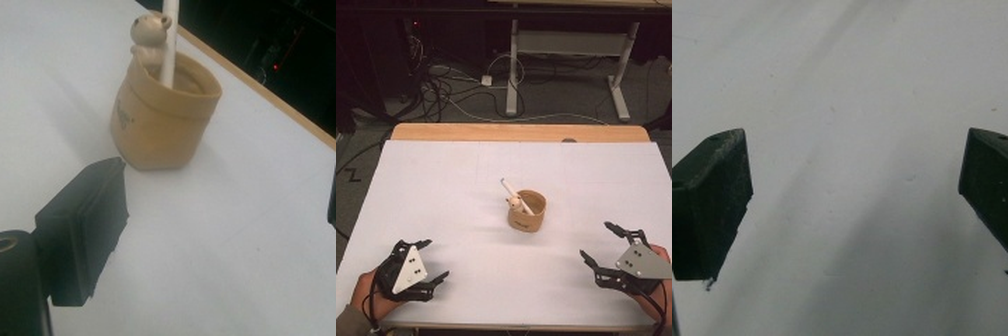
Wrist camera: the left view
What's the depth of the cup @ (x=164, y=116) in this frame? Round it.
22cm.
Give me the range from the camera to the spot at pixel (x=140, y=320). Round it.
17cm.
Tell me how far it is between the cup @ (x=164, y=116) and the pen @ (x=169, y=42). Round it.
6cm.
